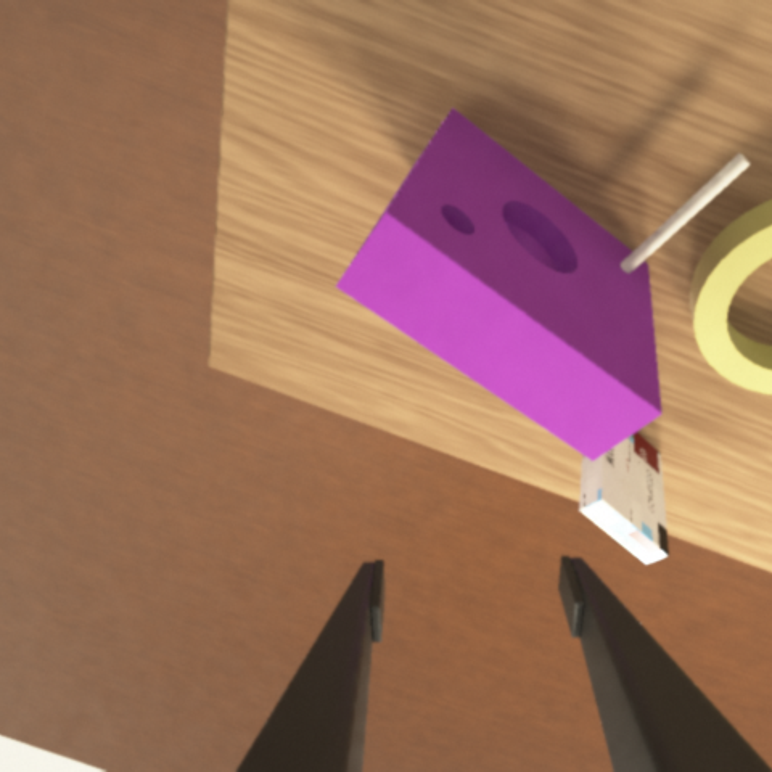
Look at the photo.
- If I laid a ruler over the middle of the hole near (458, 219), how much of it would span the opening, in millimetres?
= 16
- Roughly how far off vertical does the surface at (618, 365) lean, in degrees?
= 0
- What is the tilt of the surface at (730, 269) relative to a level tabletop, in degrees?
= 0
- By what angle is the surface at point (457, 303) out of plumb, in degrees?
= 90
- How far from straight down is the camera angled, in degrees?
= 43
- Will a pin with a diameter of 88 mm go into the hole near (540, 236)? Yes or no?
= no
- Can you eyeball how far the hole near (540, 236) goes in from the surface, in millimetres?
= 12
